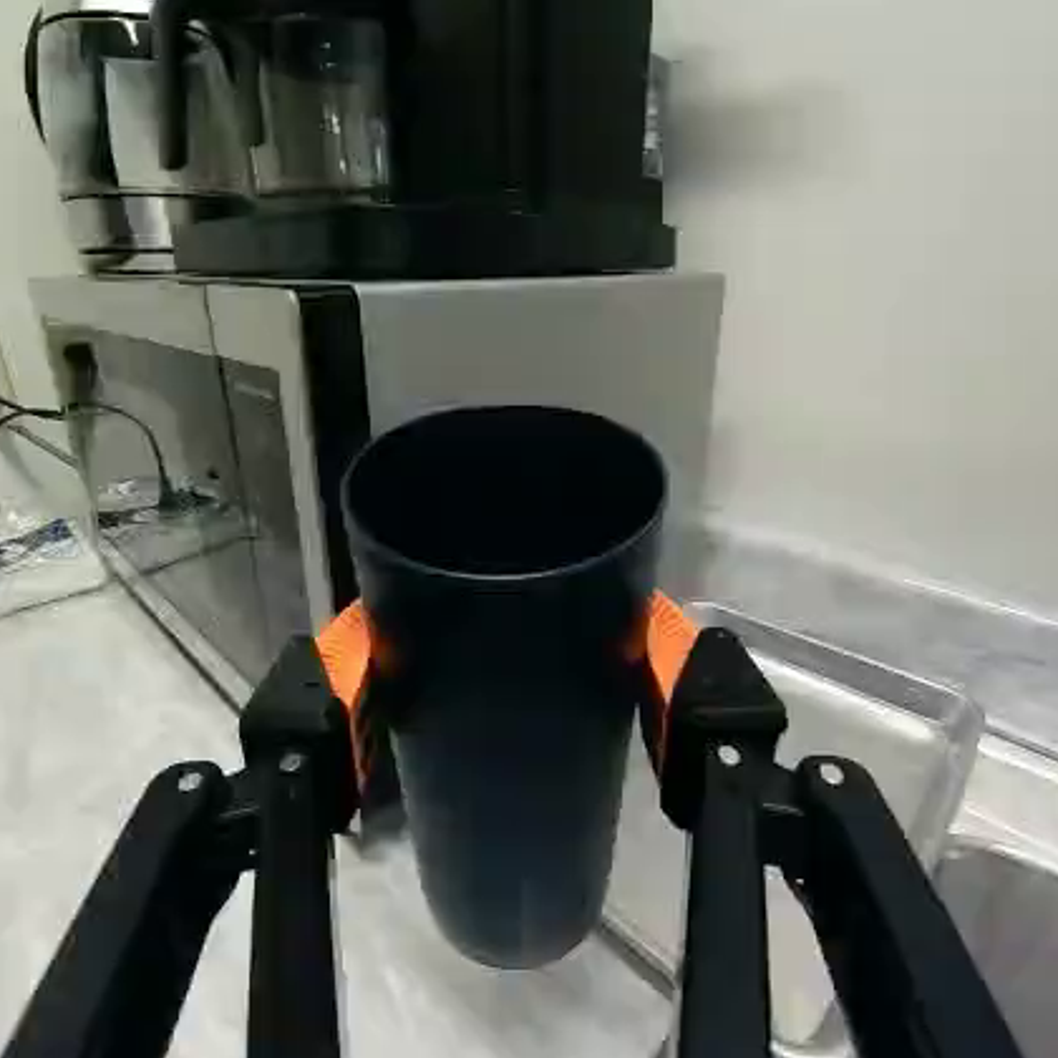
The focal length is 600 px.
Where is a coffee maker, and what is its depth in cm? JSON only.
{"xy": [434, 76], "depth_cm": 36.5}
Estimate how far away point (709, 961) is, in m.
0.089
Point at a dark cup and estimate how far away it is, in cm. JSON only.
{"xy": [507, 792], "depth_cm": 14.1}
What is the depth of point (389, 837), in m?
0.375
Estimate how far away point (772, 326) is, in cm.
52.5
